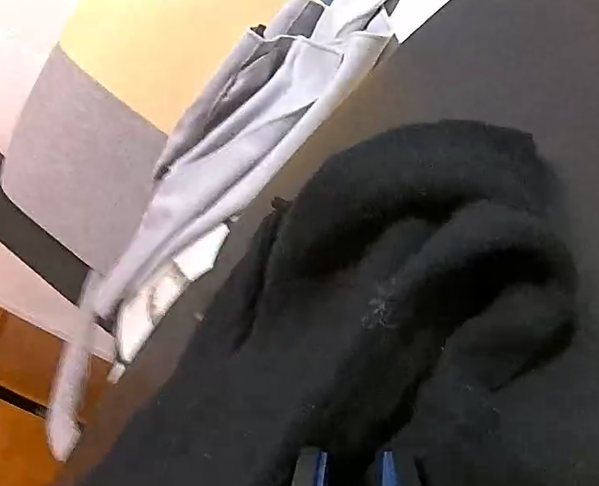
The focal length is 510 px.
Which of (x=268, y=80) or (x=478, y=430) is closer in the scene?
(x=478, y=430)

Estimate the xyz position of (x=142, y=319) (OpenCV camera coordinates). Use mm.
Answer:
(-266, 121, 820)

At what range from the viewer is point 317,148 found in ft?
1.115

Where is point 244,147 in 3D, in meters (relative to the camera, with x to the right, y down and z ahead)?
(-0.082, -0.140, 0.731)

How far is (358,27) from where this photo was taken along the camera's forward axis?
63.9 centimetres

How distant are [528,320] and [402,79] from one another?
0.691 feet

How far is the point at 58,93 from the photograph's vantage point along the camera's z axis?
37.83 inches

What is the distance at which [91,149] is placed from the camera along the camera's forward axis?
0.994 m

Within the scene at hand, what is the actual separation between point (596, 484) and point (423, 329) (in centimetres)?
6.1

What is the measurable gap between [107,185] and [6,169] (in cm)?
30.7

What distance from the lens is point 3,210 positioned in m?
1.158

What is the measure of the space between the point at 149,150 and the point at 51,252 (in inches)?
17.50

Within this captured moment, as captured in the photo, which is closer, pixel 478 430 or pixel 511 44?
pixel 478 430

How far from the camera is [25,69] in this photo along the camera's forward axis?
43.79 inches

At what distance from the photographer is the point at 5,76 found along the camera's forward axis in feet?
3.641

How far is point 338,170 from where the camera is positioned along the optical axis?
0.565 feet

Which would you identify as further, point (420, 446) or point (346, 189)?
point (346, 189)

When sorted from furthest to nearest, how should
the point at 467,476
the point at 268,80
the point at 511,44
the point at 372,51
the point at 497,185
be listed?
the point at 268,80, the point at 372,51, the point at 511,44, the point at 497,185, the point at 467,476

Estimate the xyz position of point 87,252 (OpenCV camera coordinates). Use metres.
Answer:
(-0.493, 0.009, 1.108)

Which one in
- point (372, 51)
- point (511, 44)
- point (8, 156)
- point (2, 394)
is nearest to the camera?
point (511, 44)

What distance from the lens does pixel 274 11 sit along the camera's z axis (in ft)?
2.752

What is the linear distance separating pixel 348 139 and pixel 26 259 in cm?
119.5

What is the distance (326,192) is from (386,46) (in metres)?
0.493
